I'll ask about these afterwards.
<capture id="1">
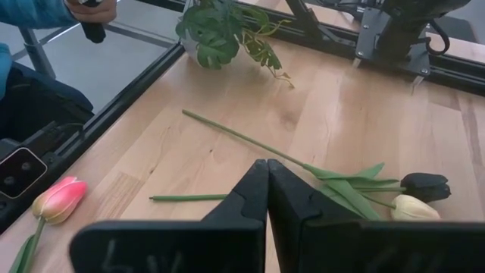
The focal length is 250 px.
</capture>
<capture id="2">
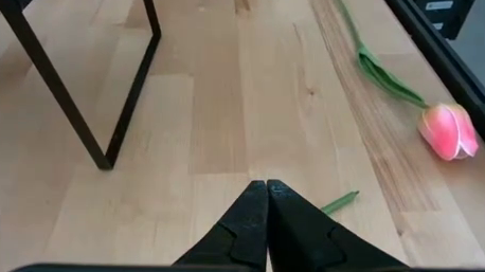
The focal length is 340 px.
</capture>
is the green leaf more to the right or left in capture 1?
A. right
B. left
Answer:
B.
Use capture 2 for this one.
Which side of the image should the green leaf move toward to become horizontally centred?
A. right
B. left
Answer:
B.
